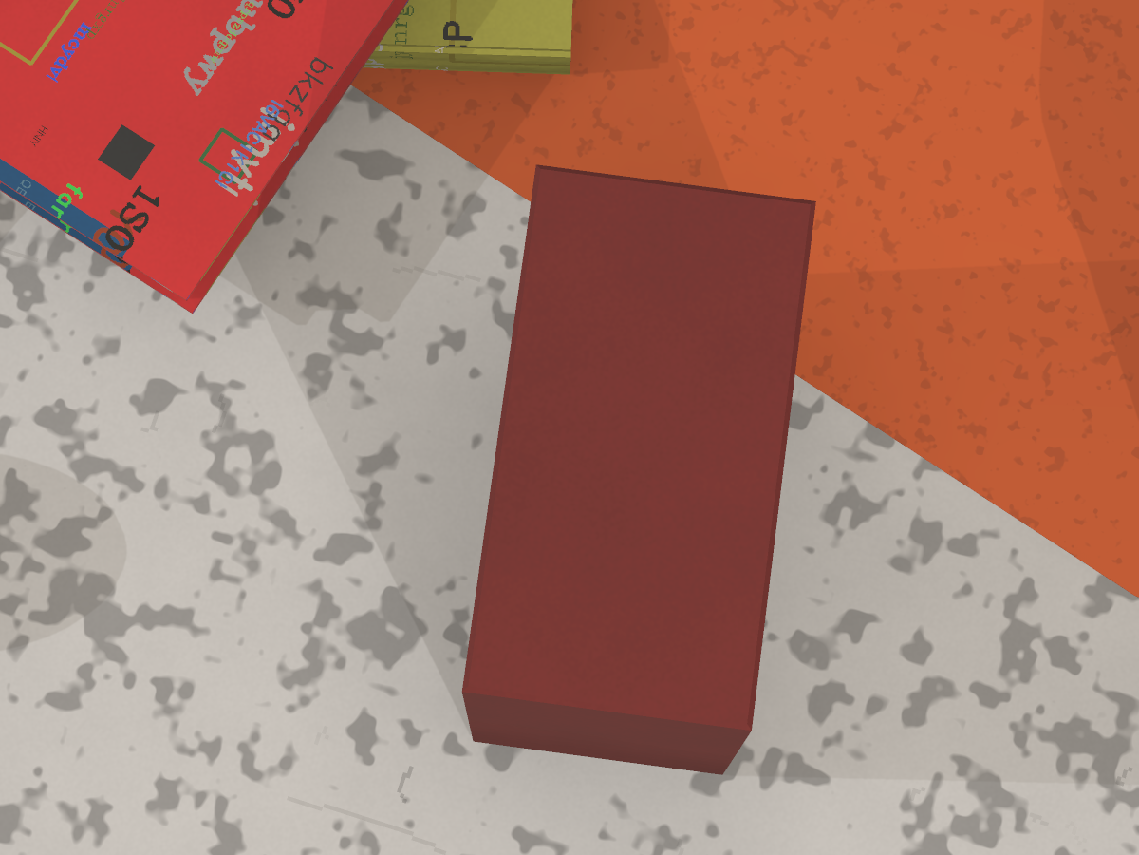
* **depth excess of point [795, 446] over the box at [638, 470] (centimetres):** 7.7
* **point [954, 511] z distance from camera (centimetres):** 52.0
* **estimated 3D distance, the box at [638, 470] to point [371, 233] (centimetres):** 10.2
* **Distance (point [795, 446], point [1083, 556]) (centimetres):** 5.1
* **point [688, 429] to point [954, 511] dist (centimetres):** 8.8
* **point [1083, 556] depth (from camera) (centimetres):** 51.8
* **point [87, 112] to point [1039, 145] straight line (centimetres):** 16.2
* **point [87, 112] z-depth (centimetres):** 51.1
